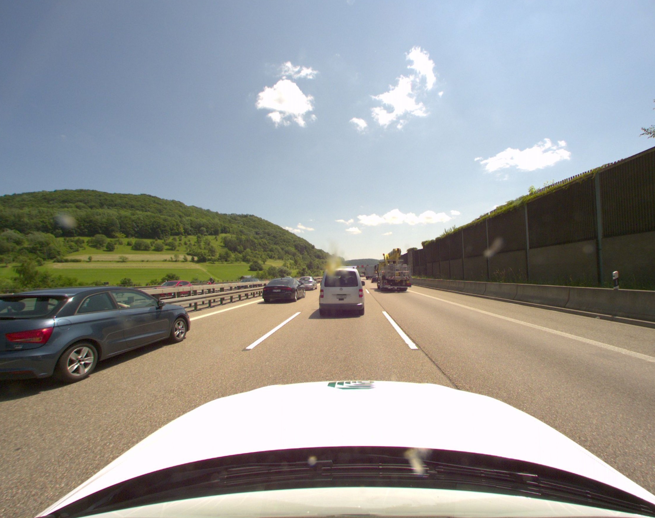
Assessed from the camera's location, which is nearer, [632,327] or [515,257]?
[632,327]

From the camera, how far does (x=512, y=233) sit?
17759 mm

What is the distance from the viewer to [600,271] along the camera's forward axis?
11.2 metres

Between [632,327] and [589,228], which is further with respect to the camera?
[589,228]

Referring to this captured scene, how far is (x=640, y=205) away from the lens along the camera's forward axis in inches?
372

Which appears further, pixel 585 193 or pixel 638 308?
pixel 585 193

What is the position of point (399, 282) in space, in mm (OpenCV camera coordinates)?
(6510, 2074, 25089)

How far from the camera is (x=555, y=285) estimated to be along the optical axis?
11230mm

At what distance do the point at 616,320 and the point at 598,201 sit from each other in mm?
5828

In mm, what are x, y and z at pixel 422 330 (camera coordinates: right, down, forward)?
(2578, 1913, 7511)

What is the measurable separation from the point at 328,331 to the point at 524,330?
202 inches

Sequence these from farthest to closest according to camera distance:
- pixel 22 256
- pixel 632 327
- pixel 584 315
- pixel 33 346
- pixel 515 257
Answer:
pixel 22 256 > pixel 515 257 > pixel 584 315 > pixel 632 327 > pixel 33 346

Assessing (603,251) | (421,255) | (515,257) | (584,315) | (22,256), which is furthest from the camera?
(22,256)

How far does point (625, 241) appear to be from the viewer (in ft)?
32.7

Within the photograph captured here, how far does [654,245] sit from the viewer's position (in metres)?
8.98

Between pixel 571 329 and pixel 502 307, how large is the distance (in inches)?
192

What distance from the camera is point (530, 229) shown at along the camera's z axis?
15799 mm

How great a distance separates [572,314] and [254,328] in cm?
1080

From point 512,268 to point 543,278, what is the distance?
3.04m

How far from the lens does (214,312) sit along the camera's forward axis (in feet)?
42.3

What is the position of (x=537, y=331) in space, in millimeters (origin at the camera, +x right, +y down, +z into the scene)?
(5433, 1850, 6923)

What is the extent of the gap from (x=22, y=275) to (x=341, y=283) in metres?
77.3

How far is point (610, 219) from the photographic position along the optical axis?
10634 millimetres
